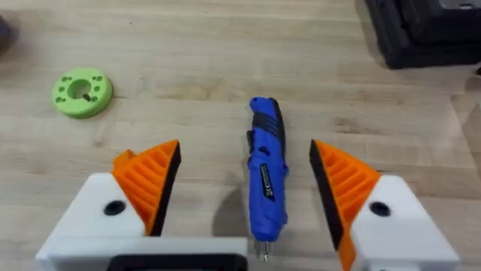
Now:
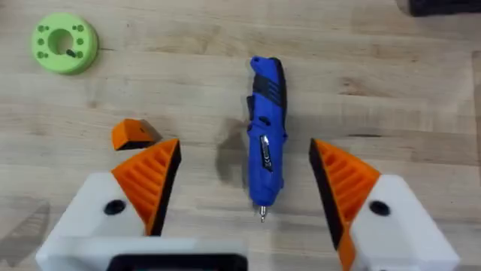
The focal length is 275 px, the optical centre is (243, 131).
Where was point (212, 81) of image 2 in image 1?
[214, 123]
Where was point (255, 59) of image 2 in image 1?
[253, 99]
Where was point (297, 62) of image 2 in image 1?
[292, 105]
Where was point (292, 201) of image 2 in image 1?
[296, 241]
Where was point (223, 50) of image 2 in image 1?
[225, 96]
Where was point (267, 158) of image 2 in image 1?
[268, 187]
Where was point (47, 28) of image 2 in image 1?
[70, 78]
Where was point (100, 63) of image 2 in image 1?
[111, 108]
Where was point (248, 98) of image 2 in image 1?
[248, 132]
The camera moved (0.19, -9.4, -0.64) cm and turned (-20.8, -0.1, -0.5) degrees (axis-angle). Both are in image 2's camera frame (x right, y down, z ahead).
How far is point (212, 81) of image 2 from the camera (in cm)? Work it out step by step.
Match in image 1: (214, 123)
Lens distortion: small
Without the rotation = (214, 123) rotated by (20.8, 0.1, 0.5) degrees = (213, 17)
Parallax in y = 17 - 81 = -64 px
Pixels from centre = 17 - 131 = -114 px
Depth = (focal length * move down - pixels from centre * move ahead) / parallax = (275 * (-9.4) - (-114) * (-0.64)) / (-64) = (-2585 - 72.96) / (-64) = -2657.96 / (-64) = 41.5 cm
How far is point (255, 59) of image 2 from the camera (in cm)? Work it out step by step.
Match in image 1: (253, 99)
Lens distortion: small
Without the rotation = (253, 99) rotated by (20.8, 0.1, 0.5) degrees = (255, -12)
Parallax in y = -12 - 59 = -71 px
Pixels from centre = -12 - 131 = -143 px
Depth = (focal length * move down - pixels from centre * move ahead) / parallax = (275 * (-9.4) - (-143) * (-0.64)) / (-71) = (-2585 - 91.52) / (-71) = -2676.52 / (-71) = 37.7 cm
